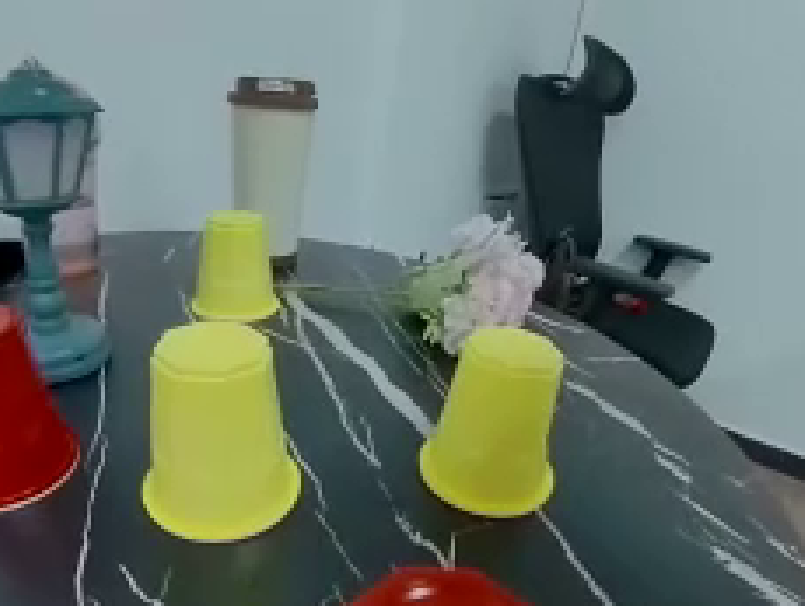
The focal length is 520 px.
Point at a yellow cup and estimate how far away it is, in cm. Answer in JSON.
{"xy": [225, 474], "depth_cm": 20.8}
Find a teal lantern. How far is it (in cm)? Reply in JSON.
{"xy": [29, 127], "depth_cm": 22.7}
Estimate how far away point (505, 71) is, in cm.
125.6
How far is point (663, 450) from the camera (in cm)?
33.2
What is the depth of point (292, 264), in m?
0.55
